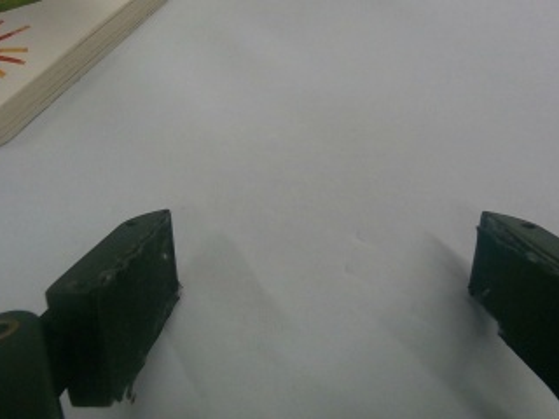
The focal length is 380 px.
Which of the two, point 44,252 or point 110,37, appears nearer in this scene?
point 44,252

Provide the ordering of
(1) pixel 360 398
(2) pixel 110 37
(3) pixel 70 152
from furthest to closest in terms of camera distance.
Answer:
(2) pixel 110 37 > (3) pixel 70 152 > (1) pixel 360 398

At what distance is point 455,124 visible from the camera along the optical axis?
0.426 ft

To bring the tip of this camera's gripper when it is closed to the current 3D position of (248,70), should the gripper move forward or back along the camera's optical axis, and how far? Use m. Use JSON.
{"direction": "forward", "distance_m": 0.031}

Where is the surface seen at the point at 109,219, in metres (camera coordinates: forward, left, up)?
(0.114, 0.050, -0.003)

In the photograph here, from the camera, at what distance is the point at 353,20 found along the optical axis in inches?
6.18

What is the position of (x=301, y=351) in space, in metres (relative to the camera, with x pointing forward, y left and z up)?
(0.095, -0.006, -0.036)

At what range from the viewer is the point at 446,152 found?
124mm

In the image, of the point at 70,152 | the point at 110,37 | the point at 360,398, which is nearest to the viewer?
the point at 360,398

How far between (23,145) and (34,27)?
0.05 m

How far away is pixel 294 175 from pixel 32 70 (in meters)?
0.10

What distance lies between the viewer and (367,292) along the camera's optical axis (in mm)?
102

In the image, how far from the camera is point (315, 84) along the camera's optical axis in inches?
5.48

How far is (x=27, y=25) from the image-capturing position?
0.14 m

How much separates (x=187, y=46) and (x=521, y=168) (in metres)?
0.13

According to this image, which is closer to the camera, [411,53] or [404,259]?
[404,259]

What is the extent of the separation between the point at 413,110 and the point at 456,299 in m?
0.07

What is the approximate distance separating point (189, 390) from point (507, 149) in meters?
0.12

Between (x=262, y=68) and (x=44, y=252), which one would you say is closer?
(x=44, y=252)

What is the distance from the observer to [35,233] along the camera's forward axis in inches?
4.39

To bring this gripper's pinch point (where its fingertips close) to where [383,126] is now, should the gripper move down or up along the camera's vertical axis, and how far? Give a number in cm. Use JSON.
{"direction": "up", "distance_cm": 3.5}

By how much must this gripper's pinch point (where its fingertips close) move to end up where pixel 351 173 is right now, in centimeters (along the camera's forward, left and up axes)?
(0.8, -1.1, 1.8)

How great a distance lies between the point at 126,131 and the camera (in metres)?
0.13

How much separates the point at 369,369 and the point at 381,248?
0.03 m

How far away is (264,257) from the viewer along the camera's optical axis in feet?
0.35

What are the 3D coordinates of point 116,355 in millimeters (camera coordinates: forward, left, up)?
(63, 27, -24)

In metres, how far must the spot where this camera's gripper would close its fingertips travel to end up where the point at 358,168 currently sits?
0.03
